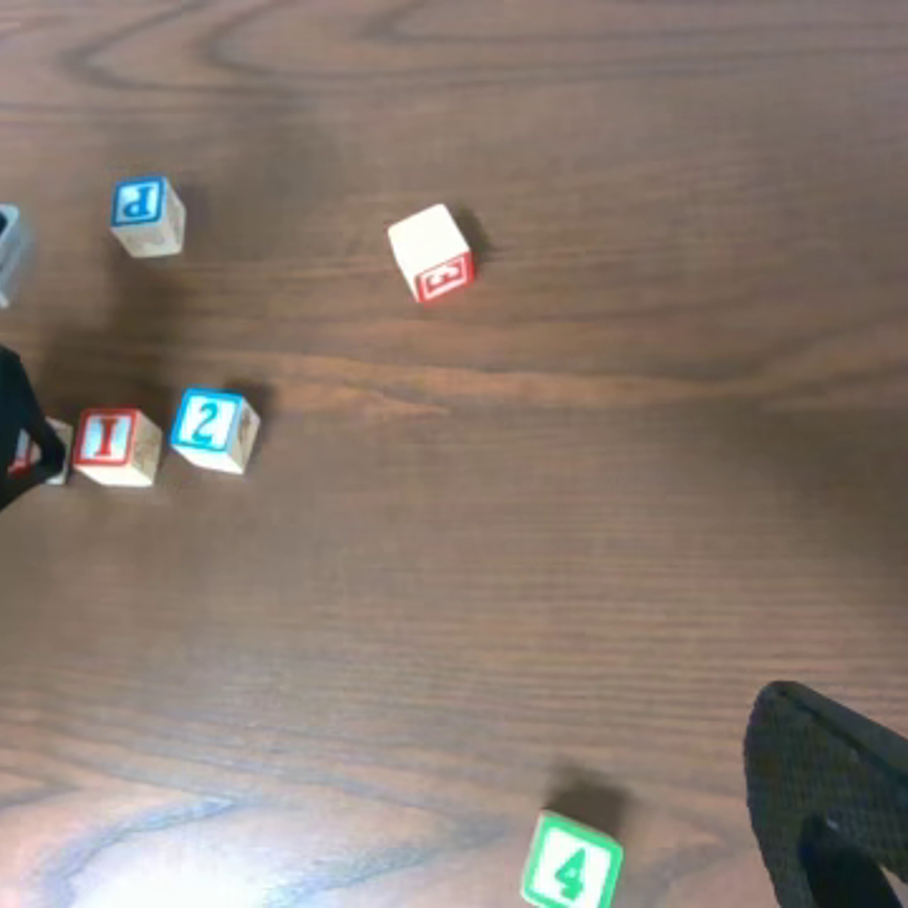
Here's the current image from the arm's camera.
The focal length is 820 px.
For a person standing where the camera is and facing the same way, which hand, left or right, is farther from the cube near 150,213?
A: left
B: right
B
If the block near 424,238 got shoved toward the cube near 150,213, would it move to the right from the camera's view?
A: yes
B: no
B
